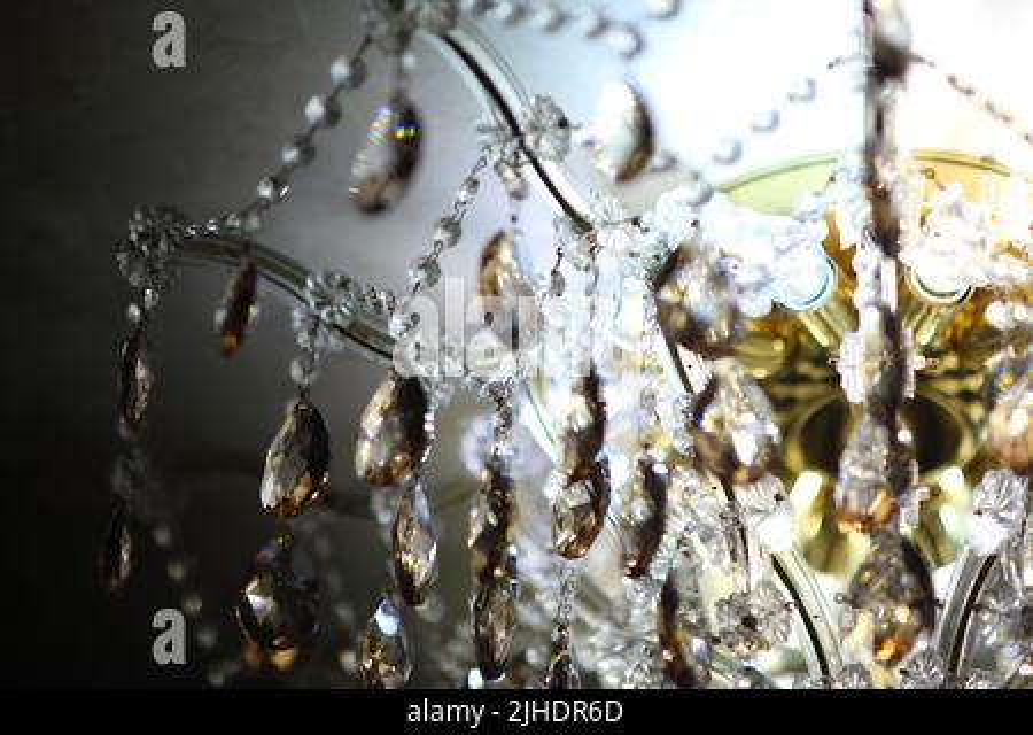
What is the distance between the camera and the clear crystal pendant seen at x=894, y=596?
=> The z-distance from the camera to the clear crystal pendant seen at x=894, y=596 is 88 centimetres.
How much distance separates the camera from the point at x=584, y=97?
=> From the lens, the point at x=584, y=97 is about 109 centimetres away.
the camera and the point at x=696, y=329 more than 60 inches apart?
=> no
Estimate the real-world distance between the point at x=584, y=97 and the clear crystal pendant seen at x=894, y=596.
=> The real-world distance between the point at x=584, y=97 and the clear crystal pendant seen at x=894, y=596 is approximately 31 centimetres.
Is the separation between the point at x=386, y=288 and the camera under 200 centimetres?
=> yes
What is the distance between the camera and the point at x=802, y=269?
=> In this image, the depth of the point at x=802, y=269 is roughly 111 centimetres.
